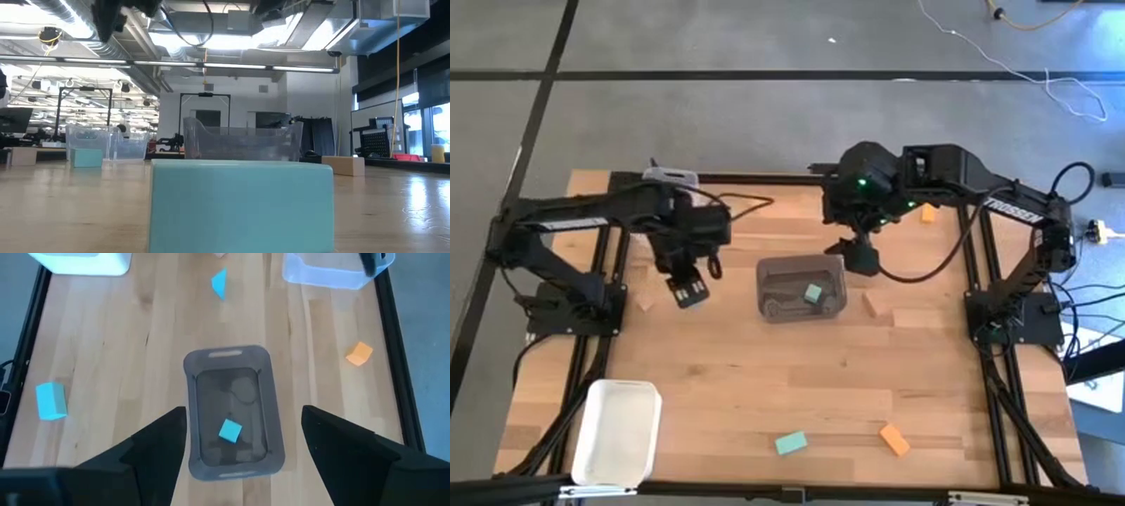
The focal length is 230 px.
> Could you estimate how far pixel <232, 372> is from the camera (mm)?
446 millimetres
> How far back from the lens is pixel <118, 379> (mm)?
446 millimetres
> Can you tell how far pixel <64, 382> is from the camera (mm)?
447 millimetres
